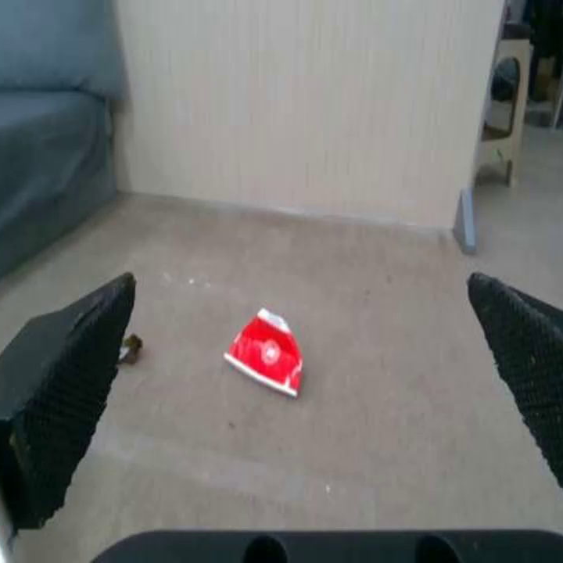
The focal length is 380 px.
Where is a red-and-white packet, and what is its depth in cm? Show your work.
Location: (265, 353)
Edges: (239, 332), (301, 367)
Size in the image = sqrt((301 - 239)^2 + (367 - 332)^2) = 71 px
Actual size: about 13.9 cm
Distance from the camera = focal length * actual size / size in the image = 380 * 13.9 / 71 = 74.4 cm
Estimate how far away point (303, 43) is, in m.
1.12
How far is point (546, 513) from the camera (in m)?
0.53
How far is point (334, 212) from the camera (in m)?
1.32
